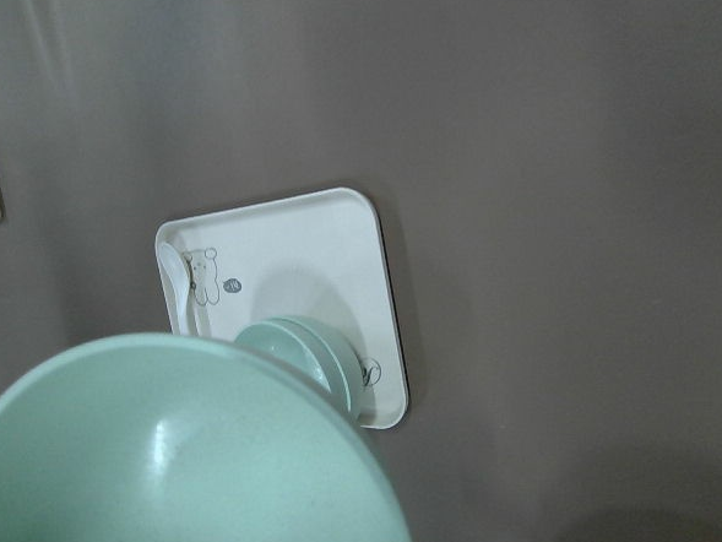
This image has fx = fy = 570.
Prompt: quick q: point (49, 375) under 8 centimetres from the cam? (Y/N)
Response: N.

Prompt: quick q: point (19, 50) under 160 centimetres from the cam? (Y/N)
Response: Y.

Prompt: quick q: point (280, 130) under 120 centimetres from the cam? (Y/N)
Response: Y.

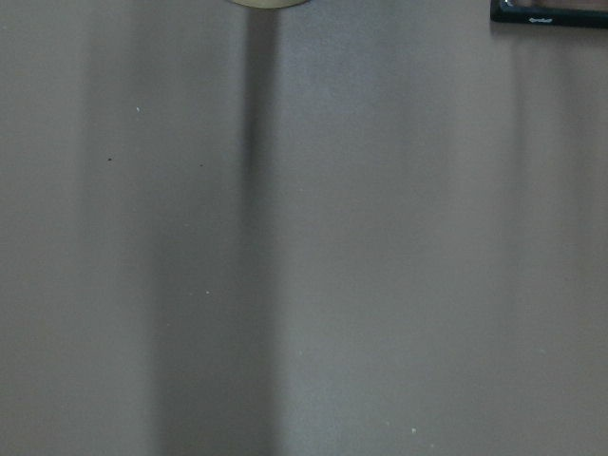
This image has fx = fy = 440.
Prompt: quick q: point (19, 28) under 16 centimetres from the cam? (Y/N)
Response: N.

Prompt: quick q: point (54, 124) under 70 centimetres from the cam? (Y/N)
Response: Y.

Prompt: quick q: point (582, 359) under 70 centimetres from the cam? (Y/N)
Response: Y.

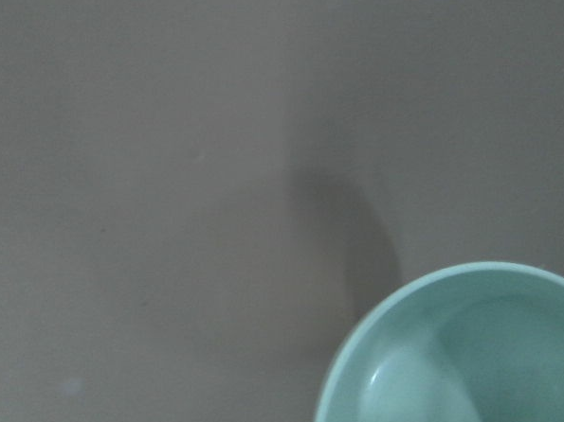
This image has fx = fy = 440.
Prompt: quick q: point (9, 304) under 10 centimetres from the cam? (Y/N)
Response: N.

Prompt: quick q: point (185, 318) under 49 centimetres from the cam? (Y/N)
Response: Y.

Prompt: quick q: point (285, 316) under 50 centimetres from the cam? (Y/N)
Response: Y.

